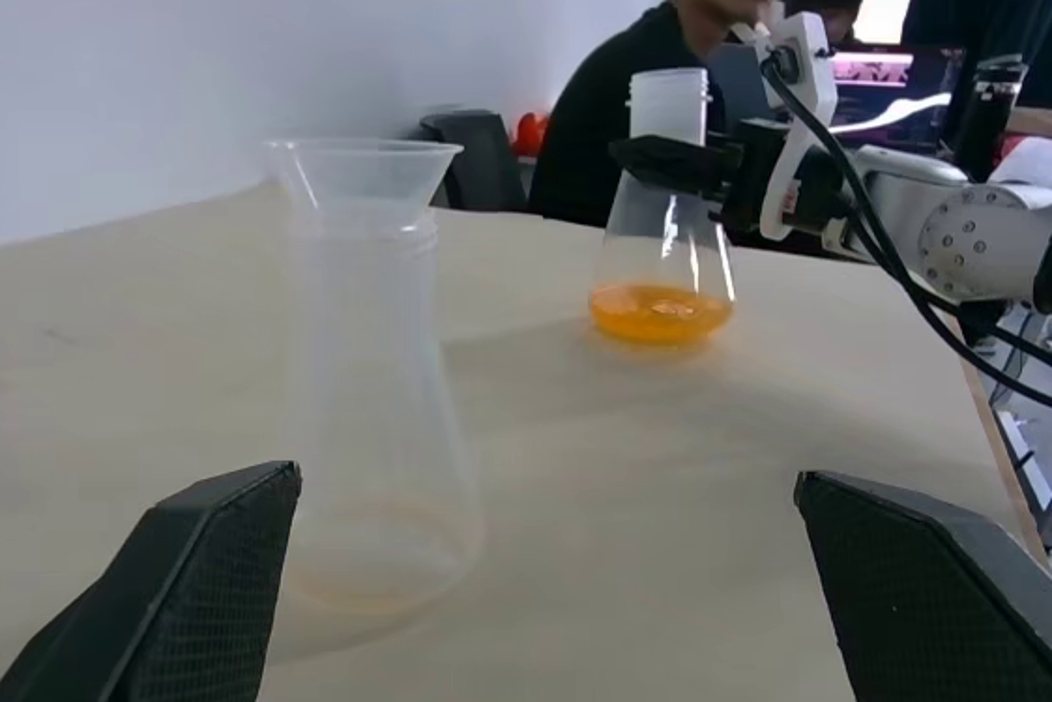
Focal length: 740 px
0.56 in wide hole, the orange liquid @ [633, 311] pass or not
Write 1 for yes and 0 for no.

0

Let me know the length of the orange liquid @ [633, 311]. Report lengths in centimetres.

8.3

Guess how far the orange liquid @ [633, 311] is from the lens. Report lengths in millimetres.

442

